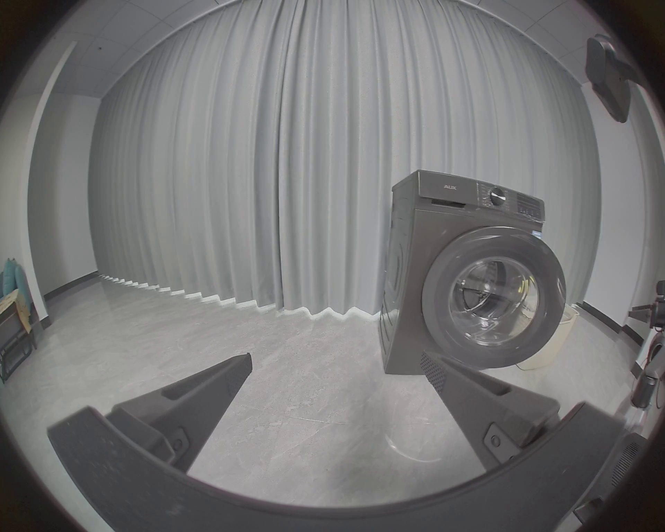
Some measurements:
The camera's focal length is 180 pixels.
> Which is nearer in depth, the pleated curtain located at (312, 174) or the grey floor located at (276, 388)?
The grey floor.
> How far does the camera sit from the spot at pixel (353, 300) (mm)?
1241 mm.
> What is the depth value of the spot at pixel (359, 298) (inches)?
47.9 in.
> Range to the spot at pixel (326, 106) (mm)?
856 mm.
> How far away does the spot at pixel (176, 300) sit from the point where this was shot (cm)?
127.0 cm.
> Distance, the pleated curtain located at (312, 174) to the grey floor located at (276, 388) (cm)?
110.1 cm.
